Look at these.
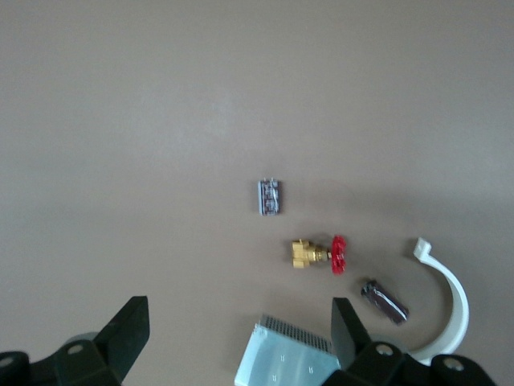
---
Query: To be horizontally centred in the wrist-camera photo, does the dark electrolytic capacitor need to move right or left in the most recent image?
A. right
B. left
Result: B.
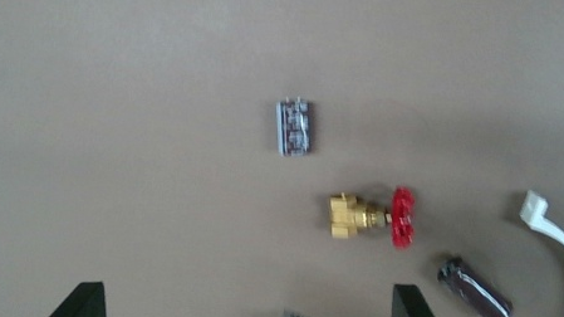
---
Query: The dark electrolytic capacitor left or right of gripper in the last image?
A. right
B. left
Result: A.
